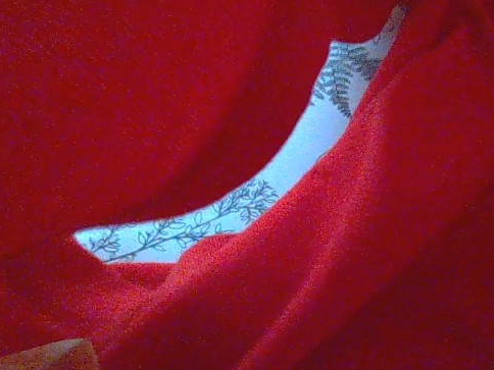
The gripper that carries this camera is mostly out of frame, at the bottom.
How far are the tips of the gripper jaws from the red cloth at pixel (341, 361)? [inches]
=> 0.6
